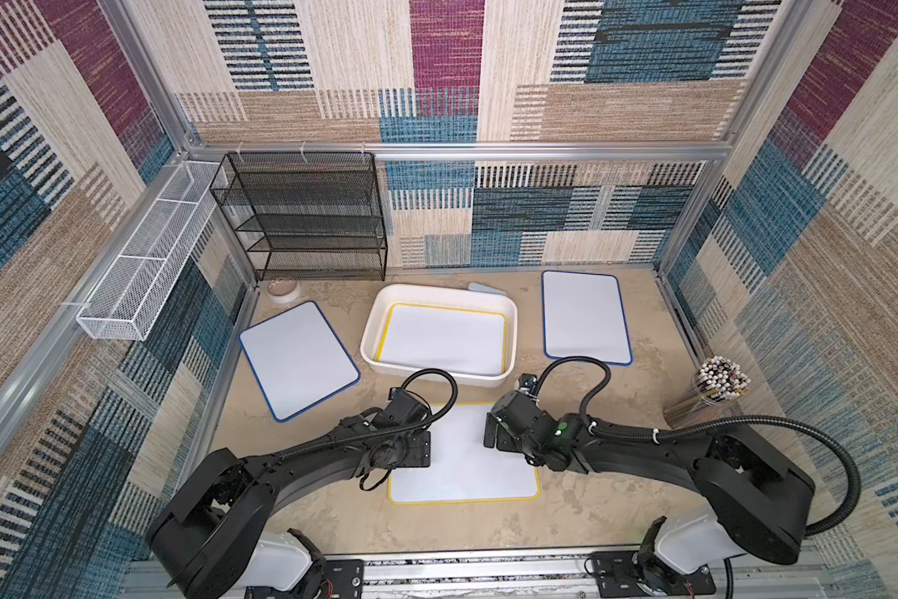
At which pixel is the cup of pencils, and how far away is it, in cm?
(713, 378), 79.4 cm
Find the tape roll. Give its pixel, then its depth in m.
(282, 290), 1.186 m
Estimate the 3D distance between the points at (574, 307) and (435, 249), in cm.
41.3
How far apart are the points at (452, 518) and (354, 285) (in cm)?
66.4
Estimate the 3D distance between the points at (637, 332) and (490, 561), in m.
0.65
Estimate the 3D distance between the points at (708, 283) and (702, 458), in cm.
75.1
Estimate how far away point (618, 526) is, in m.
0.81
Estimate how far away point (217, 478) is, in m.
0.45
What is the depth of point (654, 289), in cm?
119.7
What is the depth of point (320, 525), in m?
0.82
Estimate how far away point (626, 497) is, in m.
0.84
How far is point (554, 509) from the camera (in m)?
0.83
